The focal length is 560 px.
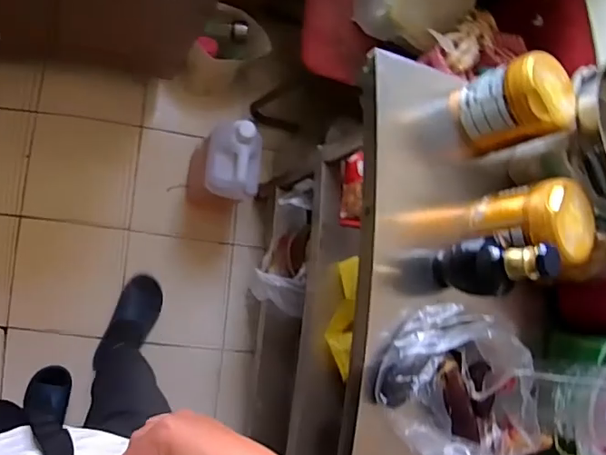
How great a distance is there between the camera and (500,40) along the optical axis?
4.065ft

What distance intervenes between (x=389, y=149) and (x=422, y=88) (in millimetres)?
133

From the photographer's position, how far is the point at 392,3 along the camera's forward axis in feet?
3.884

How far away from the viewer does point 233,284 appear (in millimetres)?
1575

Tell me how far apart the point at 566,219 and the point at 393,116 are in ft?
1.185

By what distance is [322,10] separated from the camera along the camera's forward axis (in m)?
1.309

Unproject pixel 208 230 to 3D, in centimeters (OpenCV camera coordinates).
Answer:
(-26.7, 0.8, 155.4)

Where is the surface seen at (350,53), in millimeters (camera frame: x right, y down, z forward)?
(133, -428, 1335)

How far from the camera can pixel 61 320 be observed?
53.37 inches

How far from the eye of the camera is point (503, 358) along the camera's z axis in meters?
0.787

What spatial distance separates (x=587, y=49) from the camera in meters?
1.171

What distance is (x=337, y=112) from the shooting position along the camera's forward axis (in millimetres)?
1554

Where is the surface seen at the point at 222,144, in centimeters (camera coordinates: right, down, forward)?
(-19.5, -20.5, 136.2)

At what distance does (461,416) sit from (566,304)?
13.13 inches

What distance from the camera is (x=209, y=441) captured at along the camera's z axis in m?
0.405
